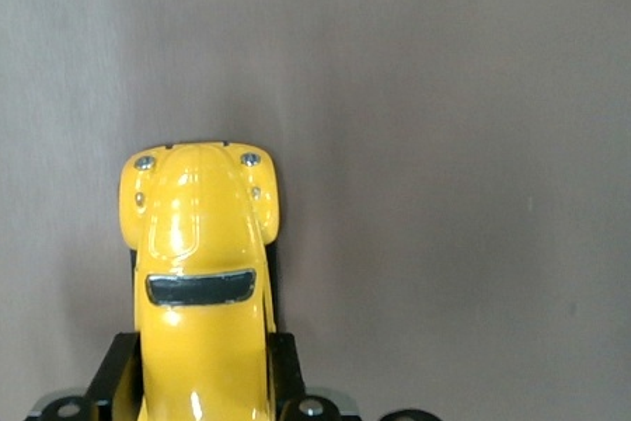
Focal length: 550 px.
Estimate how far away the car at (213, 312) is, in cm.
15.1
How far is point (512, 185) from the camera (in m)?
0.179
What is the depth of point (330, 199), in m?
0.176
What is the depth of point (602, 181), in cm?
18.0
